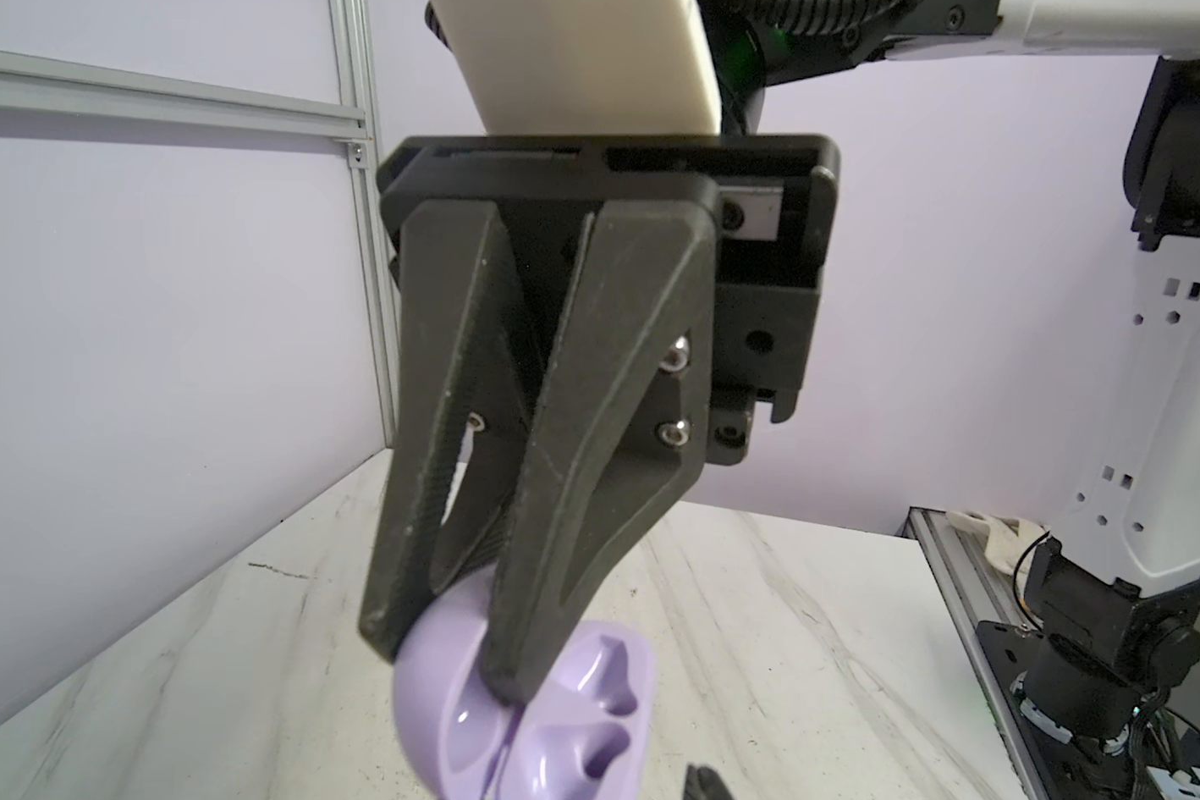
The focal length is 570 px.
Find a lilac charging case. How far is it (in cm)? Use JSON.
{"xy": [557, 756], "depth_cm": 9.1}
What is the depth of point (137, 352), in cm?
49.6
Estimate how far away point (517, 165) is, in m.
0.115
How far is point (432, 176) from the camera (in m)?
0.117
